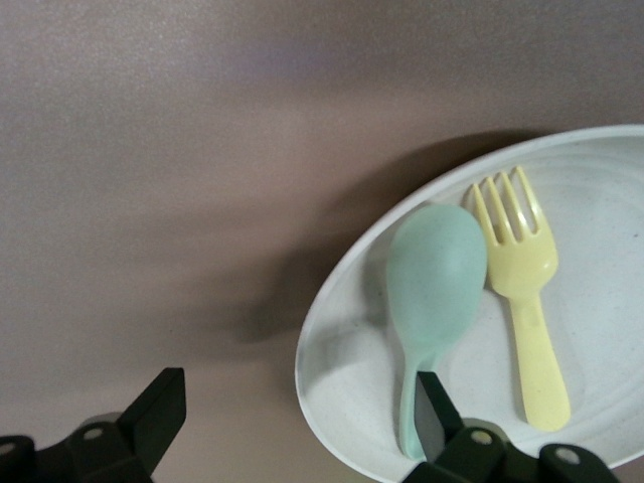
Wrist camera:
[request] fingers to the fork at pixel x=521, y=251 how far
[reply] About 0.105 m straight-line.
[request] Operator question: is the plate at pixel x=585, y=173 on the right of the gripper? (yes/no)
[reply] Yes.
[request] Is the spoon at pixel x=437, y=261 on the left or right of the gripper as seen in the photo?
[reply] I'd say right.
